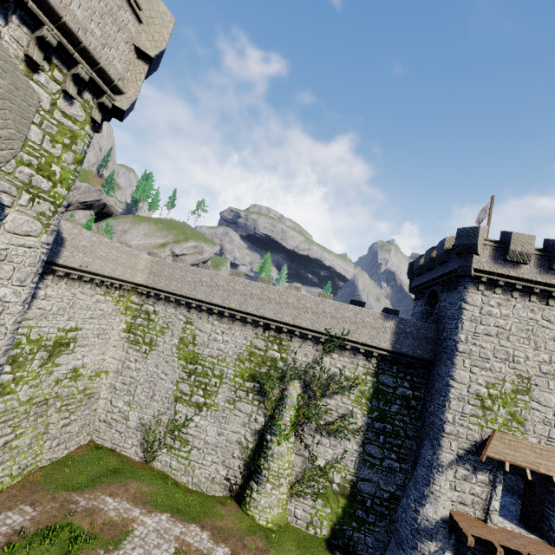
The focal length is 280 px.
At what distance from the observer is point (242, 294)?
2273cm

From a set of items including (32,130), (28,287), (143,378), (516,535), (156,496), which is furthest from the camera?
(143,378)

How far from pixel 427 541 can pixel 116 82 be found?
25888 mm

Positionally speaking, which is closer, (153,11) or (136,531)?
(153,11)

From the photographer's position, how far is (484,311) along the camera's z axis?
17.8m

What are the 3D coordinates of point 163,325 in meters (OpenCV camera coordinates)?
(-9.75, 4.12, 23.73)

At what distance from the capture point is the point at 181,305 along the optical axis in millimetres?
23672

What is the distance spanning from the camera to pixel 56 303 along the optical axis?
17.9m

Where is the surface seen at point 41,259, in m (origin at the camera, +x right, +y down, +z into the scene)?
(-6.97, -0.52, 8.18)

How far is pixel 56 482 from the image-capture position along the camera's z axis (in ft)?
56.4

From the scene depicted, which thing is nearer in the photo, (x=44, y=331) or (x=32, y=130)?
(x=32, y=130)

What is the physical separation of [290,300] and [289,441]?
1029 centimetres

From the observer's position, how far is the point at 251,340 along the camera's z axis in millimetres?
22469

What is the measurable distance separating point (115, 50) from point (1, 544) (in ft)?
69.5

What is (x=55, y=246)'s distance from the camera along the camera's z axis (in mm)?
16453

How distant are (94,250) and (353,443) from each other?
2288cm

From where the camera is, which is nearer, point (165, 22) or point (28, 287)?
point (28, 287)

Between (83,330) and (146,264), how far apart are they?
6904 millimetres

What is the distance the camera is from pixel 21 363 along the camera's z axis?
1656cm

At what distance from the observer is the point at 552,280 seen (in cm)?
1708

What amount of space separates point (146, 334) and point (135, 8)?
21278mm

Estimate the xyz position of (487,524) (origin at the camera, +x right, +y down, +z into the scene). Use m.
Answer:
(11.80, 13.84, 15.57)

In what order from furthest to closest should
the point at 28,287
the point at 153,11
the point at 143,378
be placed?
the point at 143,378 → the point at 153,11 → the point at 28,287
